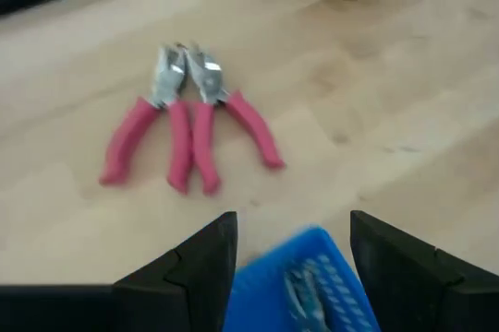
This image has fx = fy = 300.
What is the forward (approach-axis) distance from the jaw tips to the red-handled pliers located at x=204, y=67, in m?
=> 0.170 m.
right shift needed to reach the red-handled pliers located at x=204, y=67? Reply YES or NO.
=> NO.
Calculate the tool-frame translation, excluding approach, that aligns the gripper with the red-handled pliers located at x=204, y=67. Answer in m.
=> 0.061 m left, then 0.050 m up.
